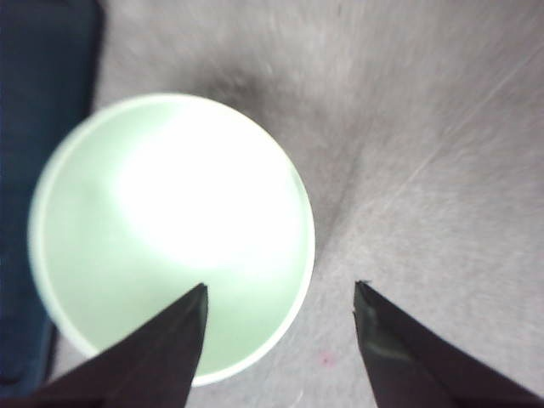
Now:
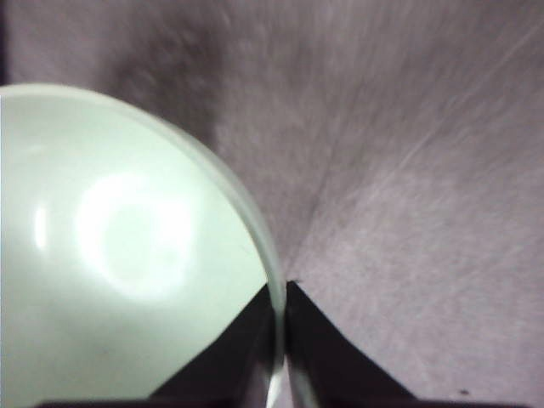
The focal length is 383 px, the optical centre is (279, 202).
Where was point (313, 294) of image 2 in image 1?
[336, 296]
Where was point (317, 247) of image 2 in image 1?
[339, 252]
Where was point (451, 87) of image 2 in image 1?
[447, 117]
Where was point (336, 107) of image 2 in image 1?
[354, 133]
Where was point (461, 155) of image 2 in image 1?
[460, 171]
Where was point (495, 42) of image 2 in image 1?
[479, 83]
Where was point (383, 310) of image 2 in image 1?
hidden
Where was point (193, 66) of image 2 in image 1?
[241, 102]
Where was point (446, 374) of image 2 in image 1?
hidden
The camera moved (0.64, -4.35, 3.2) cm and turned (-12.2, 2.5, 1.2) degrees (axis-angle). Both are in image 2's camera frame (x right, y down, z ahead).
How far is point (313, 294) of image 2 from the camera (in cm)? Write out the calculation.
In image 1: (336, 296)
Lens distortion: small
With the camera's turn undone = (336, 296) rotated by (12.2, -2.5, -1.2) degrees = (319, 211)
Parallax in y = 211 - 294 = -83 px
Pixels from centre = 211 - 202 = 9 px
Depth = (focal length * move down - pixels from centre * move ahead) / parallax = (383 * (-4.35) - 9 * 3.2) / (-83) = (-1666.05 - 28.8) / (-83) = -1694.85 / (-83) = 20.4 cm
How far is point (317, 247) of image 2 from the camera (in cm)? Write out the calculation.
In image 1: (339, 252)
Lens distortion: small
With the camera's turn undone = (339, 252) rotated by (12.2, -2.5, -1.2) degrees = (322, 169)
Parallax in y = 169 - 247 = -78 px
Pixels from centre = 169 - 202 = -33 px
Depth = (focal length * move down - pixels from centre * move ahead) / parallax = (383 * (-4.35) - (-33) * 3.2) / (-78) = (-1666.05 - (-105.6)) / (-78) = -1560.45 / (-78) = 20.0 cm
